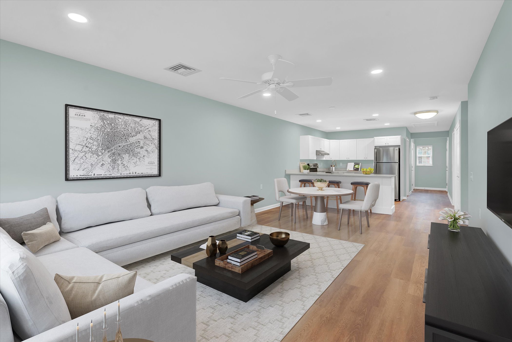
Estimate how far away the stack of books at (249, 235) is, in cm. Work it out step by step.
Endpoints: (236, 233), (259, 238)
Actual size ≈ 27.1 cm
Apparent size = √((259 - 236)² + (238 - 233)²) = 24 px
Focal length ≈ 260 px
Distance from the camera = focal length · actual size / apparent size = 260 · 27.1 / 24 = 293.6 cm
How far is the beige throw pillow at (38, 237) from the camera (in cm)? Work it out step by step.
Endpoints: (25, 243), (55, 228)
Actual size ≈ 29.7 cm
Apparent size = √((55 - 25)² + (243 - 228)²) = 34 px
Distance from the camera = focal length · actual size / apparent size = 260 · 29.7 / 34 = 227.1 cm
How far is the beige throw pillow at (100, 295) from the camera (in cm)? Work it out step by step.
Endpoints: (54, 280), (136, 277)
Actual size ≈ 39.2 cm
Apparent size = √((136 - 54)² + (280 - 277)²) = 82 px
Distance from the camera = focal length · actual size / apparent size = 260 · 39.2 / 82 = 124.3 cm
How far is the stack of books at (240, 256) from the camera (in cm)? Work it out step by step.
Endpoints: (229, 262), (255, 250)
Actual size ≈ 24.7 cm
Apparent size = √((255 - 229)² + (262 - 250)²) = 29 px
Distance from the camera = focal length · actual size / apparent size = 260 · 24.7 / 29 = 221.4 cm
